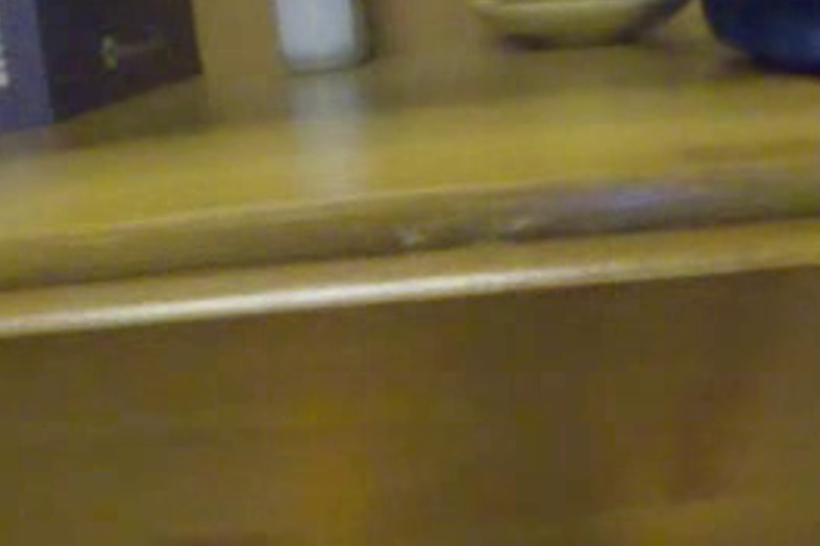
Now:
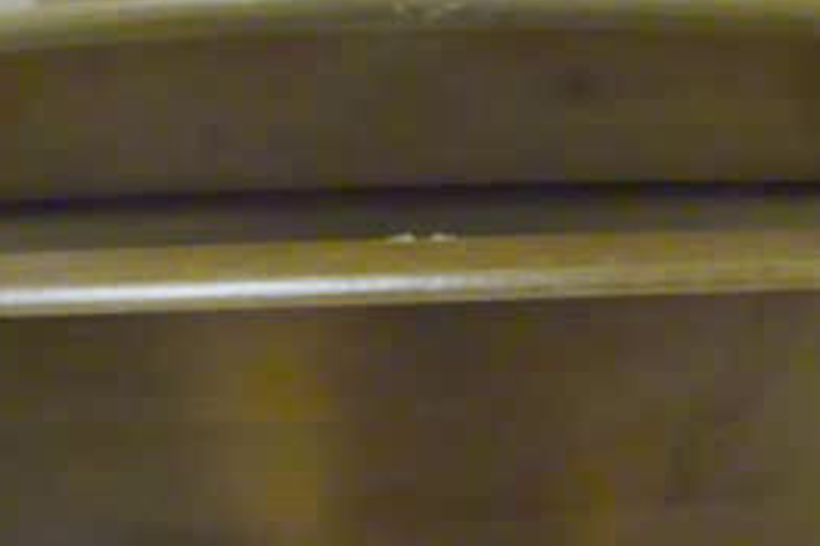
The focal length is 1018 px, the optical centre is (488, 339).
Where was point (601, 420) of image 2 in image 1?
moved
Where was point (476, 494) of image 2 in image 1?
moved
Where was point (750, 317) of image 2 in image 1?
moved
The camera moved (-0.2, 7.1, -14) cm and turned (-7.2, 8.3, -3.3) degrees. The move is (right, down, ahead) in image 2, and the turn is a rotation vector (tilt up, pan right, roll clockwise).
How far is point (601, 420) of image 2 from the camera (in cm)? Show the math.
In image 1: it moved, so can't triangulate
Depth by eye ≈ 12.5 cm
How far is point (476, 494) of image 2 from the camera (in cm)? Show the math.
In image 1: it moved, so can't triangulate
Depth by eye ≈ 12.9 cm
